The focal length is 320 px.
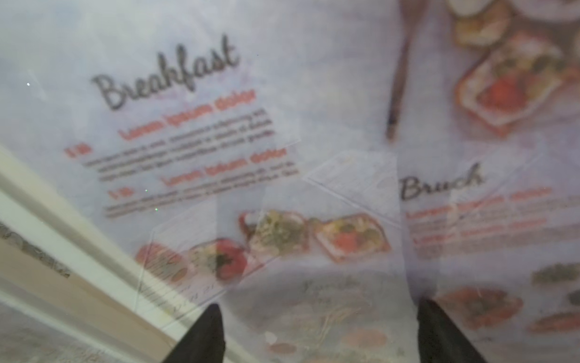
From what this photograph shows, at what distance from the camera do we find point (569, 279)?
83 millimetres

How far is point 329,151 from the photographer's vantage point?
6.4 cm

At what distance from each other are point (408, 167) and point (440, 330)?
4.3 cm

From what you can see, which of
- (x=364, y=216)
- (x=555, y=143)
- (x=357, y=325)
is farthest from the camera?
(x=357, y=325)

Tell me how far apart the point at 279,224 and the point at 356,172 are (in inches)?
1.03

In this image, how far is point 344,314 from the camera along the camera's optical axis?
0.113 m

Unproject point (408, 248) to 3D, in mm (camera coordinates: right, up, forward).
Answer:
(32, -16, 83)

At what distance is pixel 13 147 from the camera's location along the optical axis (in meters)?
0.074

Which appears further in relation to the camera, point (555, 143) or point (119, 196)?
point (119, 196)

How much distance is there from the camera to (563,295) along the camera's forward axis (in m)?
0.089

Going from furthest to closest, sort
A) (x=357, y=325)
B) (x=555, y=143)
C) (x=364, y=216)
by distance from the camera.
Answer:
1. (x=357, y=325)
2. (x=364, y=216)
3. (x=555, y=143)

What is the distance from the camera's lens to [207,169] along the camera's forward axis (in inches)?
2.84

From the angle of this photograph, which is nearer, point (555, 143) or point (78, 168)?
point (555, 143)

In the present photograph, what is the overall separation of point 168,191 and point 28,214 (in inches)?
1.66

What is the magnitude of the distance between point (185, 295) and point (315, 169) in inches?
2.87

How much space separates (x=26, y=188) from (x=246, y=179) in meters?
0.055

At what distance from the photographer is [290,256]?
3.65 inches

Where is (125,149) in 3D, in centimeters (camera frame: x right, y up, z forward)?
(-3.4, 0.7, 7.1)

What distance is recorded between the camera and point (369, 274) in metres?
0.094

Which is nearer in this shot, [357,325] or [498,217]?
[498,217]

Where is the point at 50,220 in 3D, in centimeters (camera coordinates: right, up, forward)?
(-6.3, -0.9, 9.4)

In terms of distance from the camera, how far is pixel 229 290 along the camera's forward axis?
0.110m
